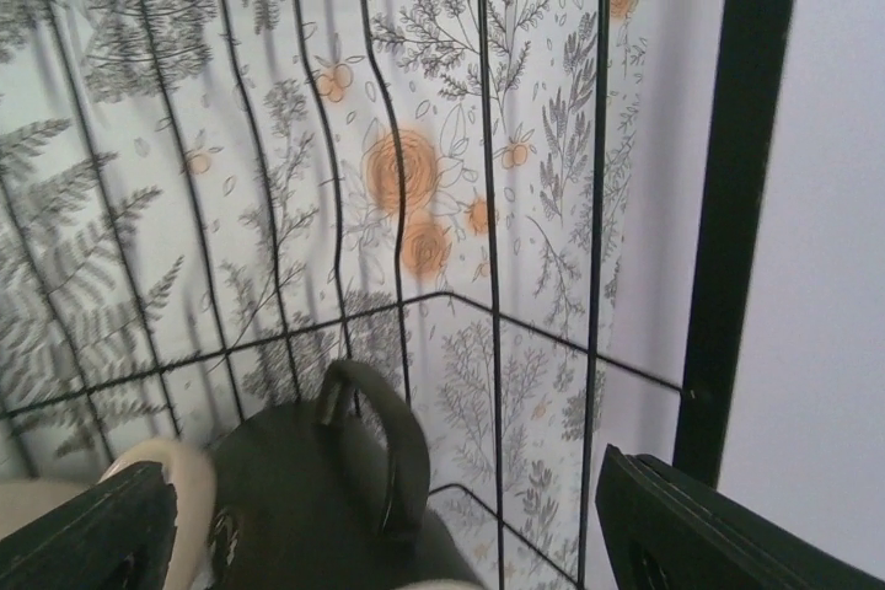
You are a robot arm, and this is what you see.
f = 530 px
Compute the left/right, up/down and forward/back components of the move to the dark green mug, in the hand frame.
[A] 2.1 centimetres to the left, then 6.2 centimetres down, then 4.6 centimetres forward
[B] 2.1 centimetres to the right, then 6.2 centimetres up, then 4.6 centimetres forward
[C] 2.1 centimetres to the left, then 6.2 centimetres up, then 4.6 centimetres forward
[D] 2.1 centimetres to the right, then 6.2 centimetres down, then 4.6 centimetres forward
A
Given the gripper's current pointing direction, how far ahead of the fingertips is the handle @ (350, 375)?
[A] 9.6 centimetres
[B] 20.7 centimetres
A
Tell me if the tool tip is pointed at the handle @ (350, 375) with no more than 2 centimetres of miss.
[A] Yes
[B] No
B
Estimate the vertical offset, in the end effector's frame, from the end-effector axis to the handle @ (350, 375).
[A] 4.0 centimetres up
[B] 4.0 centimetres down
B
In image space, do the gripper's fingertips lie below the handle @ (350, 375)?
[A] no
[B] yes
B
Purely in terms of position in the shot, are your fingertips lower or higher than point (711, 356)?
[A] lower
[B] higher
A
